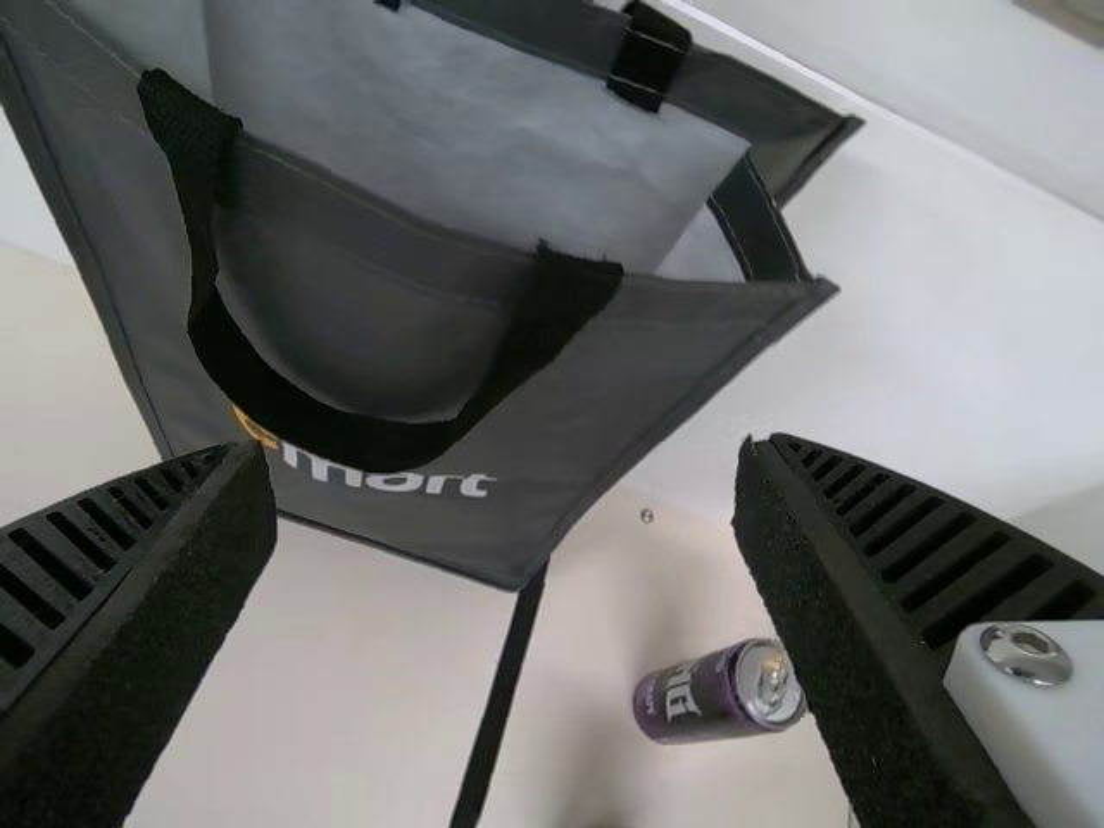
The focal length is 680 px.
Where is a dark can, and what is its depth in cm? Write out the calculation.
Pixel: (742, 690)
Edges: (703, 657), (730, 737)
Size in the image = √((730 - 703)² + (737 - 657)²) = 84 px
Actual size ≈ 5.3 cm
Depth = focal length × actual size / size in the image = 680 × 5.3 / 84 = 42.9 cm
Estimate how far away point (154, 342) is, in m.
0.340
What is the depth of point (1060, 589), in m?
0.072
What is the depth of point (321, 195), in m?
0.196
